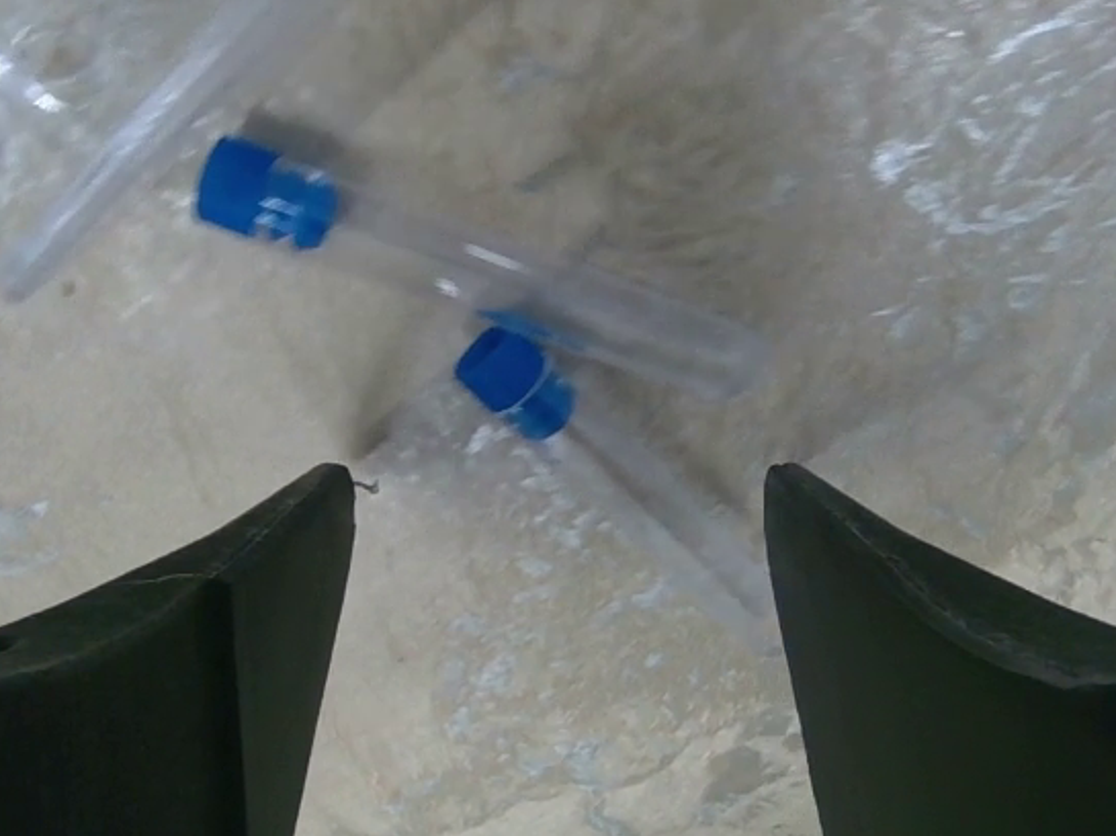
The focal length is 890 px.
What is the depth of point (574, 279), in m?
0.137
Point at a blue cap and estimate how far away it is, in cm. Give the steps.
Position in the image: (504, 371)
Endpoints: (475, 343), (564, 425)
Size in pixels = √((564 − 475)² + (425 − 343)²) = 121 px
Physical size ≈ 1.9 cm
Distance from the camera = focal length × physical size / size in pixels = 890 × 1.9 / 121 = 14.0 cm
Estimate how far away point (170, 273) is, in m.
0.138
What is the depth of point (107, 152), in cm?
12.8
